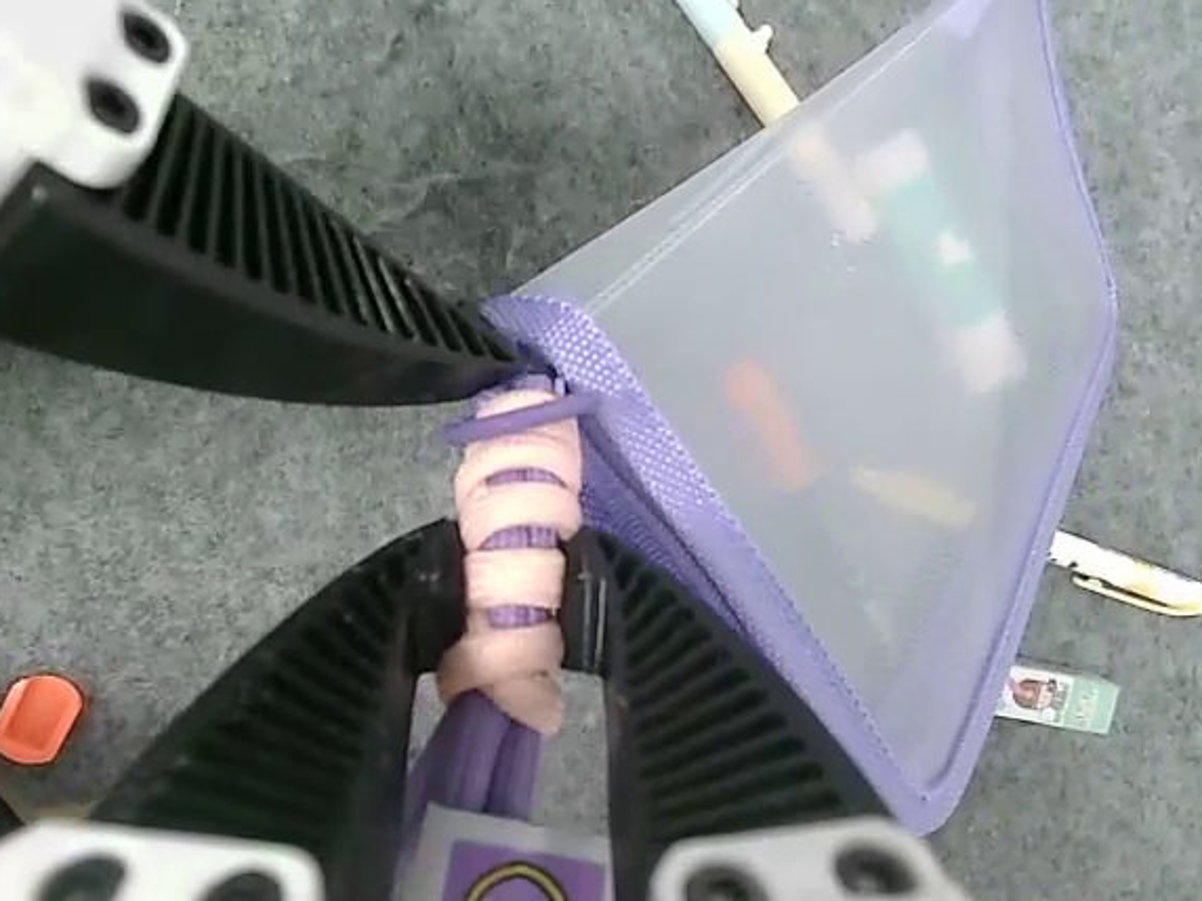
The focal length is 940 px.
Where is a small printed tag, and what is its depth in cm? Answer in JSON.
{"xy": [1058, 698], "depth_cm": 28.8}
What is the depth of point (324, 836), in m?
0.079
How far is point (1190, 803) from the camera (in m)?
0.314
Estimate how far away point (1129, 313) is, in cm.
31.0
